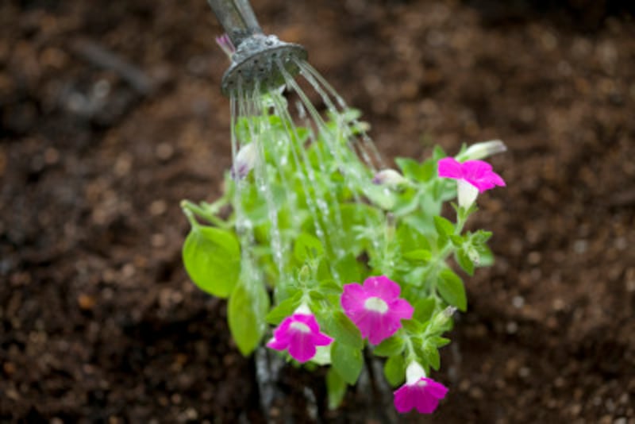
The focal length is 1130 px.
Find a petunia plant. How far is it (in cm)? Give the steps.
Pixel: (341, 248)
Opposite edges: (225, 182), (463, 310)
Size in pixels = √((463 − 225)² + (310 − 182)²) = 270 px
Real size ≈ 17.9 cm
Depth = focal length × real size / size in pixels = 1130 × 17.9 / 270 = 74.9 cm
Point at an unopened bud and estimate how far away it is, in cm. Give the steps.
Pixel: (482, 150)
Opposite edges: (456, 157), (504, 144)
Size in pixels = √((504 − 456)² + (157 − 144)²) = 50 px
Real size ≈ 3.2 cm
Depth = focal length × real size / size in pixels = 1130 × 3.2 / 50 = 72.3 cm
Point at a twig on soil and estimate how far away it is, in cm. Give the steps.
Pixel: (114, 65)
Opposite edges: (74, 42), (153, 89)
Size in pixels = √((153 − 74)² + (89 − 42)²) = 92 px
Real size ≈ 8.8 cm
Depth = focal length × real size / size in pixels = 1130 × 8.8 / 92 = 108.1 cm
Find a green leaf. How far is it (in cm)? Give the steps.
Pixel: (248, 315)
Opposite edges: (244, 355), (250, 281)
Size in pixels = √((250 − 244)² + (355 − 281)²) = 74 px
Real size ≈ 5.2 cm
Depth = focal length × real size / size in pixels = 1130 × 5.2 / 74 = 79.4 cm
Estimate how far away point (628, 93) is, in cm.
101.9
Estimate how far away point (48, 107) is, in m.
1.036
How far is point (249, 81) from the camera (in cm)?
69.4
